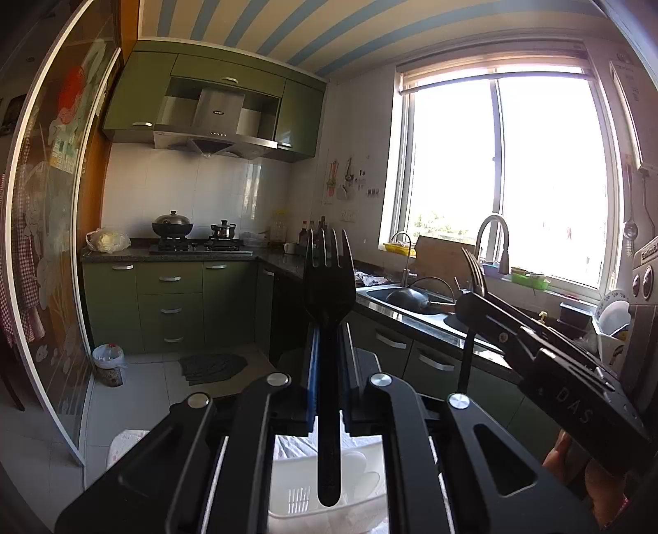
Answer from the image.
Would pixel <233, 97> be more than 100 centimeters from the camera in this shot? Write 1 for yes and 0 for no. 1
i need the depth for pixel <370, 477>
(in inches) about 7 inches
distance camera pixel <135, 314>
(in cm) about 129 centimeters
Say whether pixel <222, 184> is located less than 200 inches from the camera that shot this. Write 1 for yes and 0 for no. 1
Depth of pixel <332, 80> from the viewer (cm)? about 184 centimeters
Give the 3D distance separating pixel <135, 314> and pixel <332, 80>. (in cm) about 246 centimeters
